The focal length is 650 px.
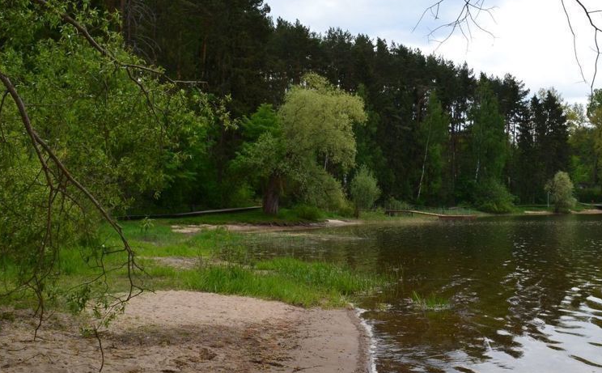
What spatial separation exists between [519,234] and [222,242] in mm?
20938

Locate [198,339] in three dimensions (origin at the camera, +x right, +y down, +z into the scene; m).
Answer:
(-1.66, 2.49, 11.10)

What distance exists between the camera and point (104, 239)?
22633mm

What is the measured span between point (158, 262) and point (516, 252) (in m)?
16.7

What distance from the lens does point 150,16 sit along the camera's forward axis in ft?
137

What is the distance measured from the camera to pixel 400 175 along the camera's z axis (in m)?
71.4

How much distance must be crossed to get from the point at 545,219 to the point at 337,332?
56.1 metres

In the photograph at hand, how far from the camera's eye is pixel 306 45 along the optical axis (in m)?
69.1

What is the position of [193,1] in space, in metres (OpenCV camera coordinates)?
(-7.85, -13.64, 47.95)

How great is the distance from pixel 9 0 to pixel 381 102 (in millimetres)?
61661

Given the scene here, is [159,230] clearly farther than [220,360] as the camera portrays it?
Yes

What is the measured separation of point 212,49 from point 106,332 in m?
40.8

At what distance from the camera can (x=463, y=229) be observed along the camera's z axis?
1857 inches

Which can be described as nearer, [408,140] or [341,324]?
[341,324]

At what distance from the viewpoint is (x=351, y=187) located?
56.7 meters

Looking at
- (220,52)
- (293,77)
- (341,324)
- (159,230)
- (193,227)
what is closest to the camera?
(341,324)

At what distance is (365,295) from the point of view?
57.6 feet

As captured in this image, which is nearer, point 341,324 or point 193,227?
point 341,324

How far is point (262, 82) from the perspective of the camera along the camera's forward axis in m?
52.3

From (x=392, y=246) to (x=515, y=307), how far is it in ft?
55.6

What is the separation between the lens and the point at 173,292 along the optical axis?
15.6 metres

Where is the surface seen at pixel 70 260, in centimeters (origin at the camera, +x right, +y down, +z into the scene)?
(-567, 181, 1688)

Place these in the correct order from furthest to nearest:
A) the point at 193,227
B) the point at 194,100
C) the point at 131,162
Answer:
1. the point at 193,227
2. the point at 131,162
3. the point at 194,100
